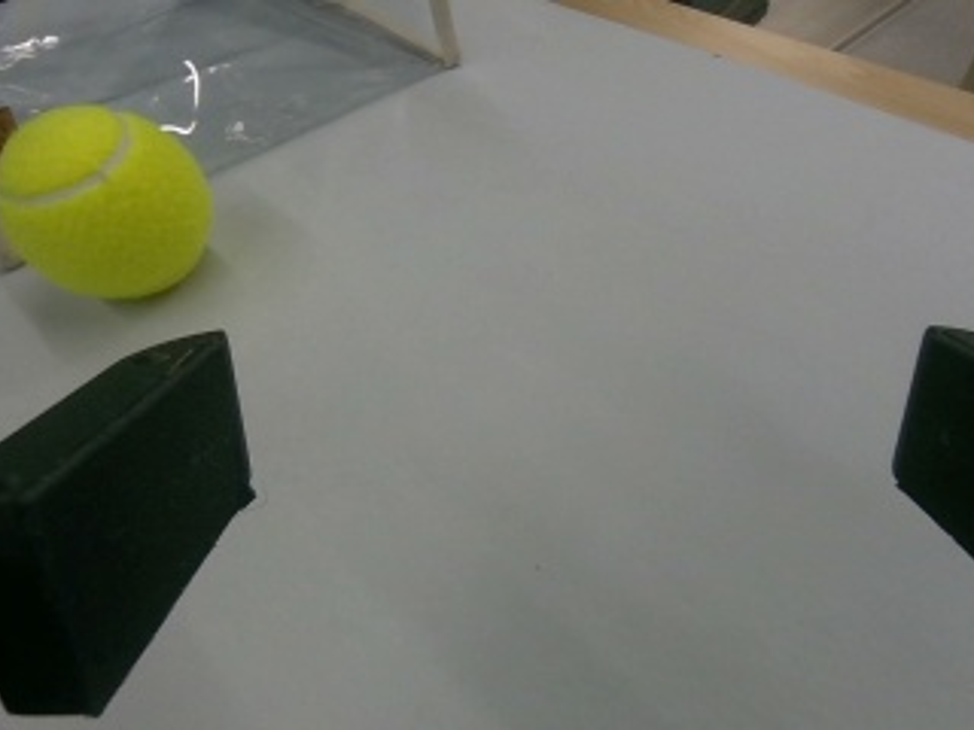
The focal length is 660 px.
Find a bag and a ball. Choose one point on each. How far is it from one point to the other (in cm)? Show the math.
Bag: at (184, 59), depth ≈ 39.0 cm
Ball: at (105, 196), depth ≈ 21.2 cm
Difference across the image ≈ 14.3 cm
Depth difference = 39.0 − 21.2 = 17.8 cm
Straight-line distance = √(difference across the image² + depth difference²) = √(14.3² + 17.8²) = 22.8 cm
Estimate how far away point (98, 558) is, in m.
0.062
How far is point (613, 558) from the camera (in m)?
0.185
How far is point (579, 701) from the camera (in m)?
0.161
